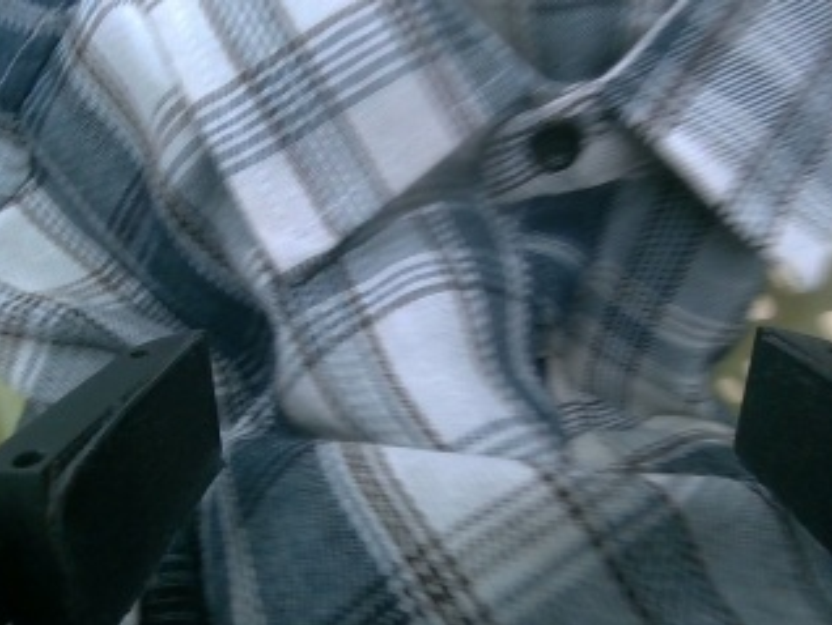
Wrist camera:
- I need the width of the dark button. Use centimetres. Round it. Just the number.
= 1
